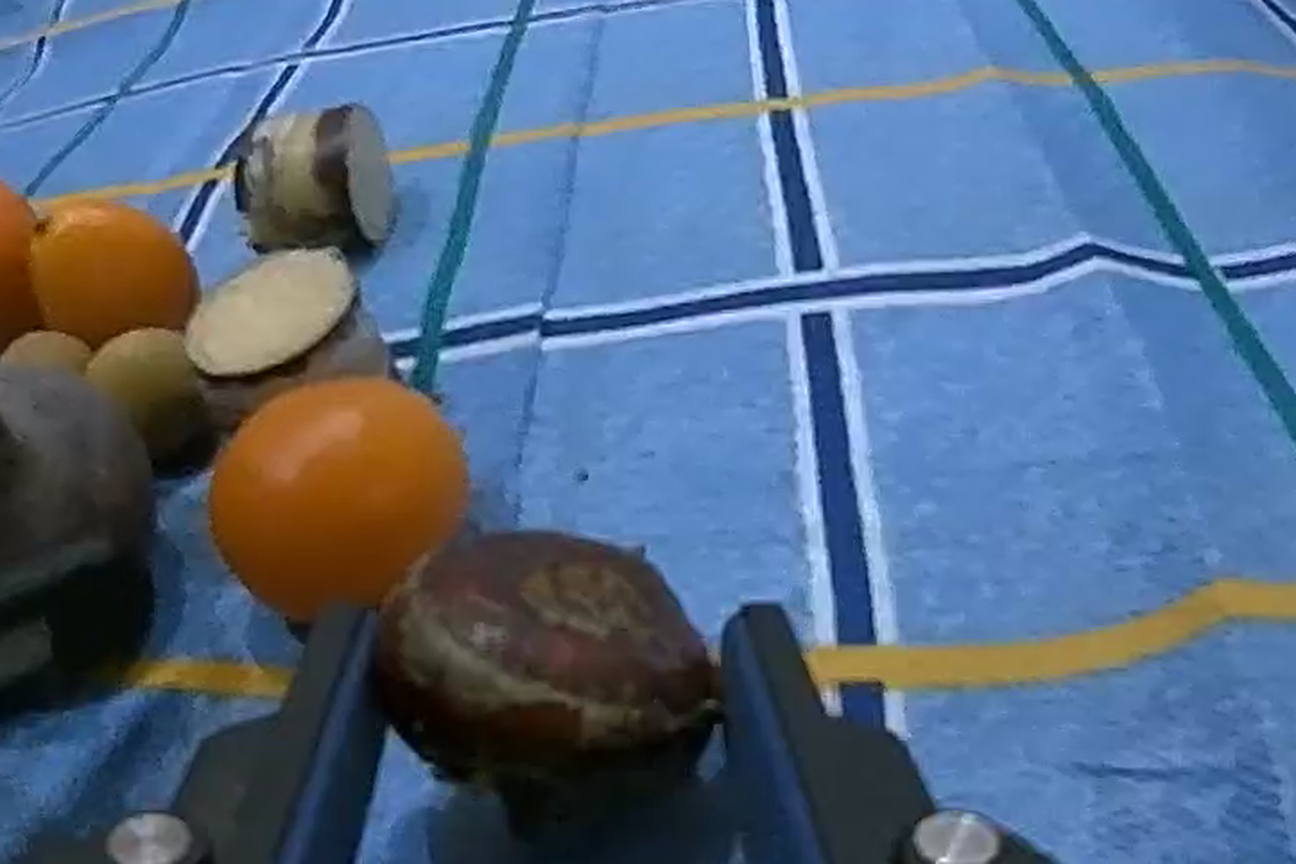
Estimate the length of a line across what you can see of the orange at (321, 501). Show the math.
Real size ≈ 3.9 cm
Endpoints: (238, 577), (431, 403)
Apparent size = sqrt((431 - 238)^2 + (577 - 403)^2) = 260 px
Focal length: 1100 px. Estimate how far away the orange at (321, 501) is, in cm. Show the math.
Distance from the camera = focal length * real size / apparent size = 1100 * 3.9 / 260 = 16.5 cm
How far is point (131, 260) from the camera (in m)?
0.220
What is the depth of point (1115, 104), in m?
0.226
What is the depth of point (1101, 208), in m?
0.196
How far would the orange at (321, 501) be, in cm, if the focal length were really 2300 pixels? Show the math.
Distance from the camera = focal length * real size / apparent size = 2300 * 3.9 / 260 = 34.5 cm
